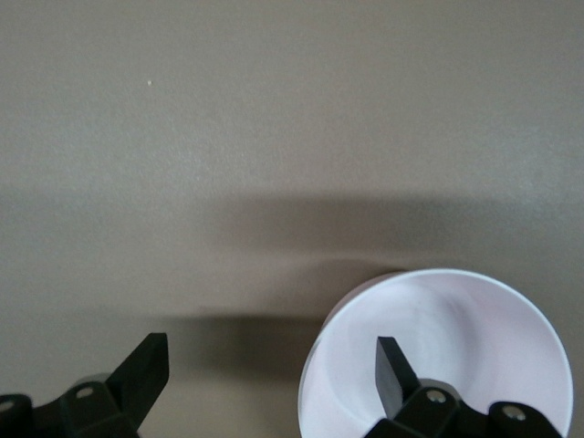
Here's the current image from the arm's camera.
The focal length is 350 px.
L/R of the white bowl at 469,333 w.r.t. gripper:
right
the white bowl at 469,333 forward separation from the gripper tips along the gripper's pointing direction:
3 cm
